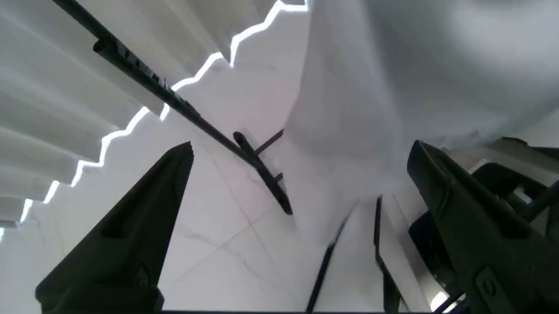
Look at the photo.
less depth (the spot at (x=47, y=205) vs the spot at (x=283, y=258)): spot at (x=283, y=258)
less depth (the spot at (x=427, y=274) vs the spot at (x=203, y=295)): spot at (x=427, y=274)
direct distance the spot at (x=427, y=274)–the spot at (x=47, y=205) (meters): 1.63
